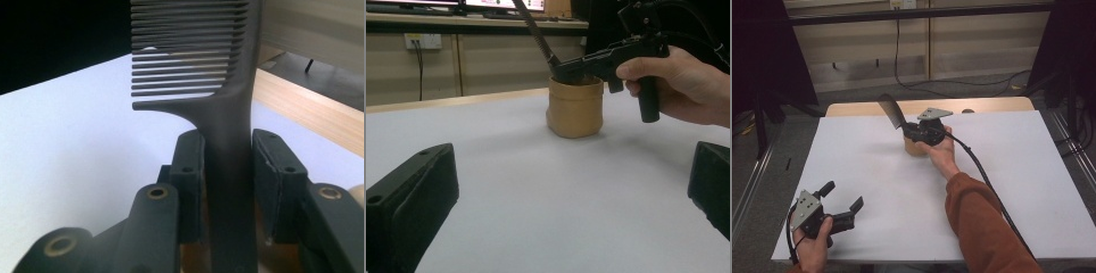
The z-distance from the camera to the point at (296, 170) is 71 mm.
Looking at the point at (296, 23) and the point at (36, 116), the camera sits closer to the point at (36, 116).
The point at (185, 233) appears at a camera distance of 77 mm.
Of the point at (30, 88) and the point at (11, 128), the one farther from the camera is the point at (30, 88).
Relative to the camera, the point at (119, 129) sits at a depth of 268 mm.
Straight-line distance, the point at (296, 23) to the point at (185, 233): 1539 mm.
